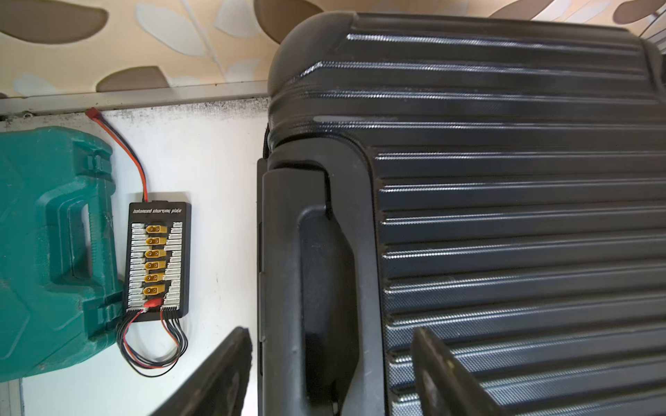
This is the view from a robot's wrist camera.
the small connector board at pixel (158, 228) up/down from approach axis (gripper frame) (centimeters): 6.7 down
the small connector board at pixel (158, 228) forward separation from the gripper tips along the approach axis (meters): 0.186
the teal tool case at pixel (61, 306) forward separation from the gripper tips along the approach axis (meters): 0.107
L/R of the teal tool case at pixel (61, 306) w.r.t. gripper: left
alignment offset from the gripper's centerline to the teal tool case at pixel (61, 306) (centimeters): 27.9 left and 10.6 down
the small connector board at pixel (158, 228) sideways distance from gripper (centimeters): 21.8 left
